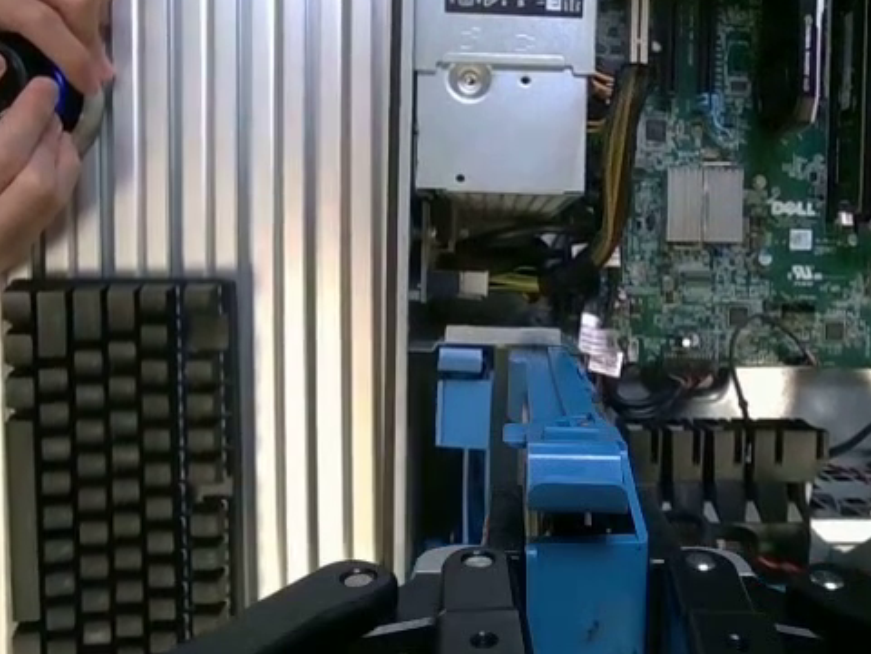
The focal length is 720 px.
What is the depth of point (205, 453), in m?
0.40
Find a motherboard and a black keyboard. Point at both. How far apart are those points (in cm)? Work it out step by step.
Motherboard: at (868, 137), depth ≈ 41.0 cm
Black keyboard: at (122, 371), depth ≈ 39.6 cm
Difference in the image plane ≈ 44.4 cm
Depth difference = 41.0 - 39.6 = 1.4 cm
Straight-line distance = √(difference in the image plane² + depth difference²) = √(44.4² + 1.4²) = 44.4 cm
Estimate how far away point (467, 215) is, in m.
0.34
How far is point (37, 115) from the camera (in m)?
0.37
